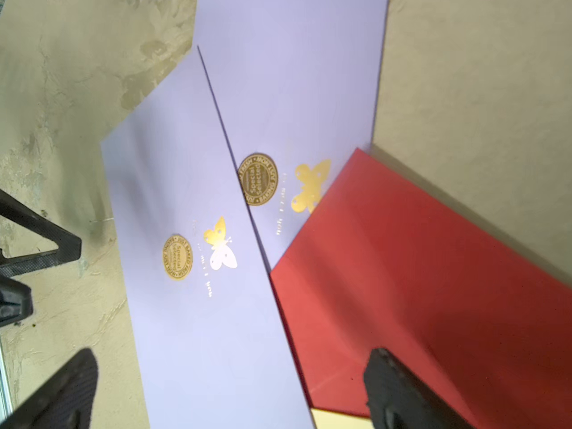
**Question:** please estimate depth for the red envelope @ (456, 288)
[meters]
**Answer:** ~0.119 meters

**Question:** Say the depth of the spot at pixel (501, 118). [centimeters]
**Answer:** ~11.6 centimeters

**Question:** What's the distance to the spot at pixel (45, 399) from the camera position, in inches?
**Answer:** ~2.6 inches

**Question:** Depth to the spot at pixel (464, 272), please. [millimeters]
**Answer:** ~118 millimeters

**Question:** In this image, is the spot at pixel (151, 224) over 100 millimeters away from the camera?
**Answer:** Yep

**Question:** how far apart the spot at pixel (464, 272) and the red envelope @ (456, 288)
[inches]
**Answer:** ~0.2 inches

